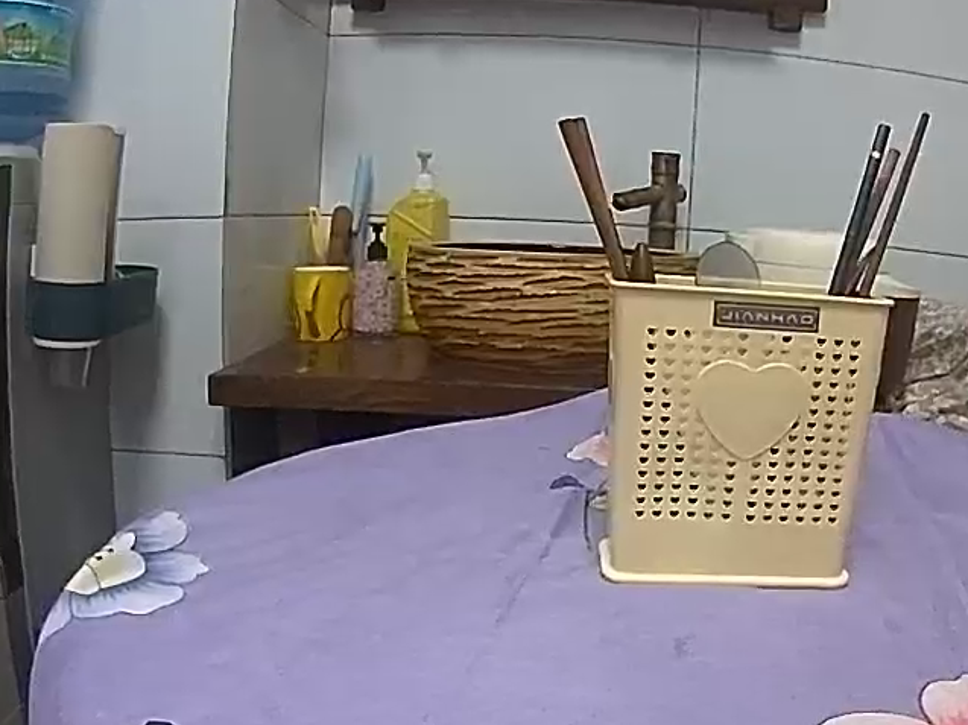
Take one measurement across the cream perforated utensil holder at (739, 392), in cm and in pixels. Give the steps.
Physical span ≈ 13.1 cm
Edge pixels: (611, 430), (865, 440)
Span in pixels = √((865 − 611)² + (440 − 430)²) = 254 px
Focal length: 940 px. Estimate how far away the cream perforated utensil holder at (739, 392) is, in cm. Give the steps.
Distance from the camera = focal length × physical span / span in pixels = 940 × 13.1 / 254 = 48.5 cm
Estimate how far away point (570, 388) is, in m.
1.04
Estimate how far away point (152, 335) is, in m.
1.07
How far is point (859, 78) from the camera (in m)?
1.38
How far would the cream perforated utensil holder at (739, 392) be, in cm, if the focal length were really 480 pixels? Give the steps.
Distance from the camera = focal length × physical span / span in pixels = 480 × 13.1 / 254 = 24.8 cm
